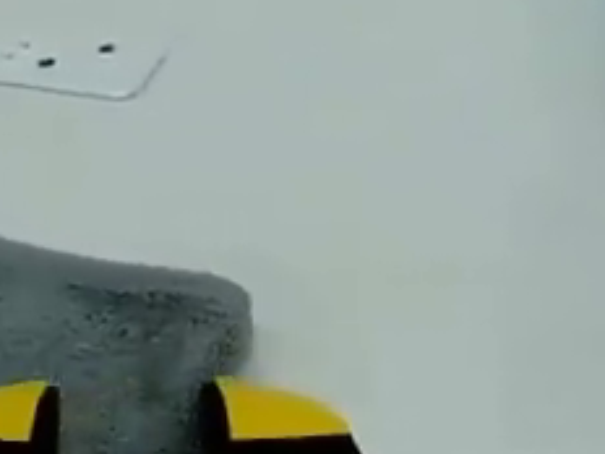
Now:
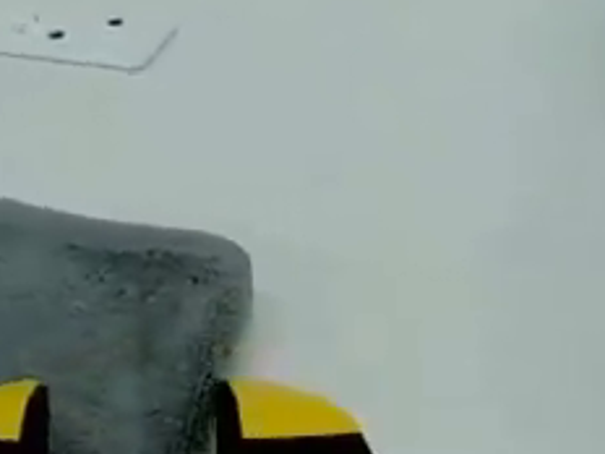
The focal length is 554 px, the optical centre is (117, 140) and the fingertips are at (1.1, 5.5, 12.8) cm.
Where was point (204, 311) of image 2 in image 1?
[206, 351]
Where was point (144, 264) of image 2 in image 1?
[146, 306]
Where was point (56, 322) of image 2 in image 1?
[59, 364]
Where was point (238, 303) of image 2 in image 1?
[239, 342]
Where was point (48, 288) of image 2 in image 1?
[50, 330]
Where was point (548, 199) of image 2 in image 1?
[536, 223]
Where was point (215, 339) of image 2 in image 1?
[217, 377]
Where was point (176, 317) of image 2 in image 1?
[179, 356]
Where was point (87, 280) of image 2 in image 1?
[89, 321]
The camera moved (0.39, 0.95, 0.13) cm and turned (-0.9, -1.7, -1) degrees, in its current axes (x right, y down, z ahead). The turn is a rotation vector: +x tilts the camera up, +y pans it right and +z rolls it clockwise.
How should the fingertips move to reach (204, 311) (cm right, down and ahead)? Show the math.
Match in image 1: (206, 351)
Lens distortion: too large to triangulate
Depth by eye ≈ 13.7 cm
Right of the camera ≈ 2.3 cm
Down from the camera ≈ 4.4 cm
From the fingertips = (right, down, depth) - fingertips = (2.3, 4.4, 13.7) - (1.1, 5.5, 12.8) = (1.2, -1.1, 0.9) cm
Between the fingers? maybe
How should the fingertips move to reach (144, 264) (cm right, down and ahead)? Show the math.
Match in image 1: (146, 306)
Lens distortion: too large to triangulate
Depth by eye ≈ 15.4 cm
Right of the camera = (x - centre x) × depth / focal length = (144 - 117) × 15.4 / 554 = 0.8 cm
Down from the camera = (y - centre y) × depth / focal length = (264 - 140) × 15.4 / 554 = 3.4 cm
From the fingertips = (right, down, depth) - fingertips = (0.8, 3.4, 15.4) - (1.1, 5.5, 12.8) = (-0.3, -2.1, 2.6) cm
Between the fingers? no
